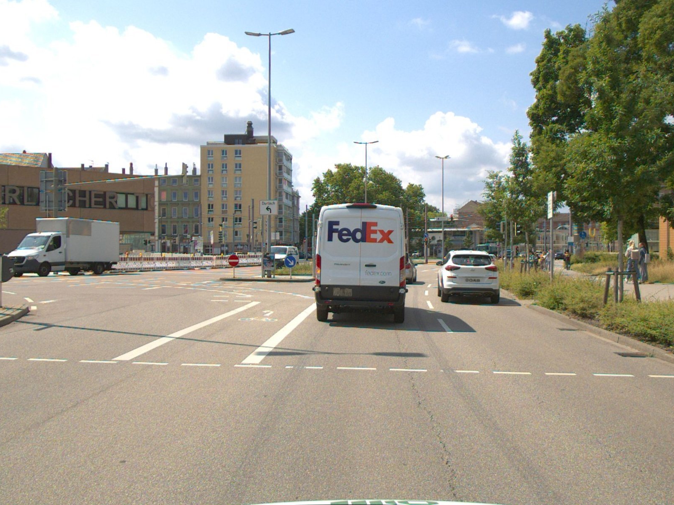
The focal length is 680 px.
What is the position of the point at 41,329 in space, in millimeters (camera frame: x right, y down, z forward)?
(-5576, 1378, 12923)

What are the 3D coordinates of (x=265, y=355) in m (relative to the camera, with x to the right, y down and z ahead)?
(-1.07, 1.47, 10.21)

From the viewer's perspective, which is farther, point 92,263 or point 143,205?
point 143,205

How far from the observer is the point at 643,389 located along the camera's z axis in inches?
316

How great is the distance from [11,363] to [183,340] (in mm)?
3067

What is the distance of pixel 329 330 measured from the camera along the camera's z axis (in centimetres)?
1361

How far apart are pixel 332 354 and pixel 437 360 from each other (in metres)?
1.63

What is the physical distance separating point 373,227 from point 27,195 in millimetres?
45948

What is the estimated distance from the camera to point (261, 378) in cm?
834

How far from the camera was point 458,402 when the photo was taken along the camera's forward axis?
7.13 meters

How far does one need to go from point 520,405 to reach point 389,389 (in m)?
1.50

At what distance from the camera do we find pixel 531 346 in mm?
11624

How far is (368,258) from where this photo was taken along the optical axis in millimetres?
14191

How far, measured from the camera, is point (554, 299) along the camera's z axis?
19009 mm

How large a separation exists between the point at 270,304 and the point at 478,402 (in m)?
13.0

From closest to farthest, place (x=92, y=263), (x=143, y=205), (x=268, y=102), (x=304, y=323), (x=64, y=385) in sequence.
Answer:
(x=64, y=385)
(x=304, y=323)
(x=268, y=102)
(x=92, y=263)
(x=143, y=205)

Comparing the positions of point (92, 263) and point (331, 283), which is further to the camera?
point (92, 263)

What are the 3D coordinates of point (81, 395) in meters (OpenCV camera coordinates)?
(-2.68, 1.44, 7.21)

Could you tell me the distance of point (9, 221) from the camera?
51.8m

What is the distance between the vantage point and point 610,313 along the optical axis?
46.4 feet

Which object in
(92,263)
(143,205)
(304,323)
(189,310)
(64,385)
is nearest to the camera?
(64,385)

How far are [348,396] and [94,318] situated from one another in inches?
360

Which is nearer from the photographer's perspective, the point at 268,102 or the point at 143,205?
the point at 268,102
